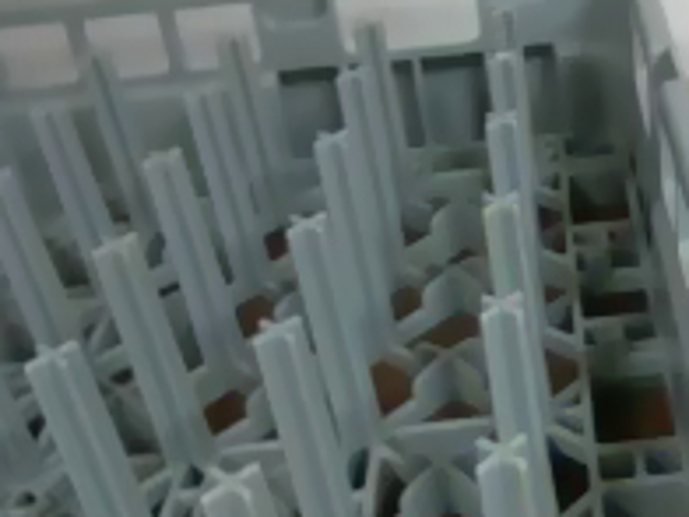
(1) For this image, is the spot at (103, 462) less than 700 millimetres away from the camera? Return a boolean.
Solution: True
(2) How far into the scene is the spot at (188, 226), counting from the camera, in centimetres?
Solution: It's roughly 39.0 centimetres from the lens.
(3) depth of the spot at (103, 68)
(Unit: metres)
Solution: Roughly 0.537 metres from the viewpoint.
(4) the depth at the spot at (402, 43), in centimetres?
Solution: It's roughly 51.8 centimetres from the lens.
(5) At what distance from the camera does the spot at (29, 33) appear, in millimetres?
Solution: Around 544 millimetres.
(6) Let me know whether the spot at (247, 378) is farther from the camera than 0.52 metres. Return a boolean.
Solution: False
